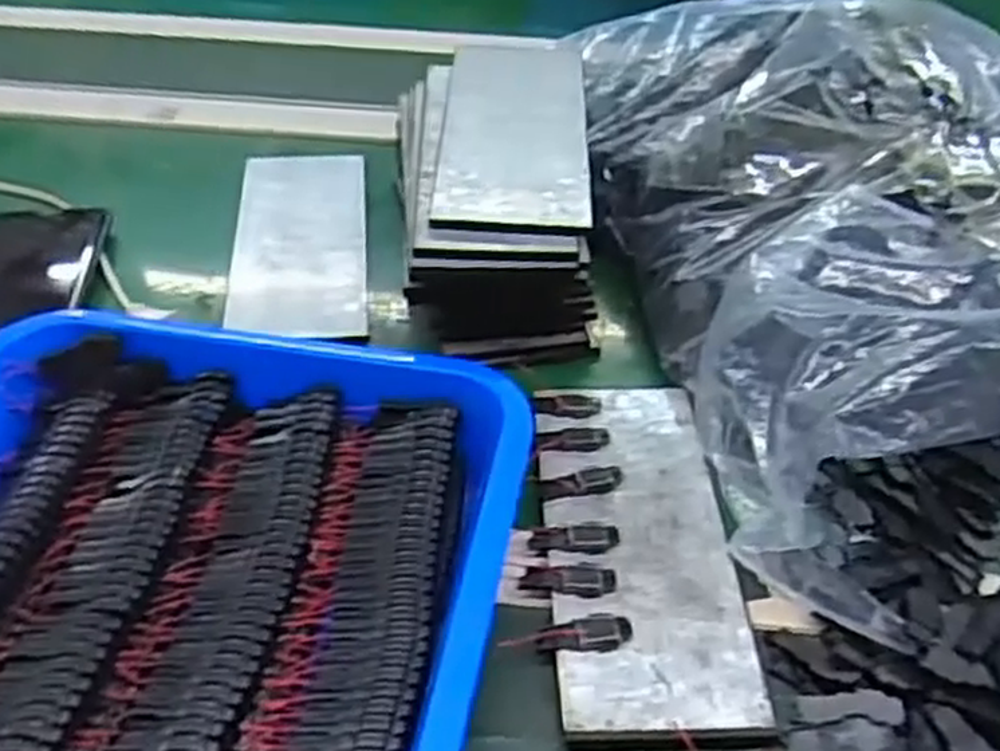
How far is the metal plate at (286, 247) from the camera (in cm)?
63.8
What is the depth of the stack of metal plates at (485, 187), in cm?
59.7
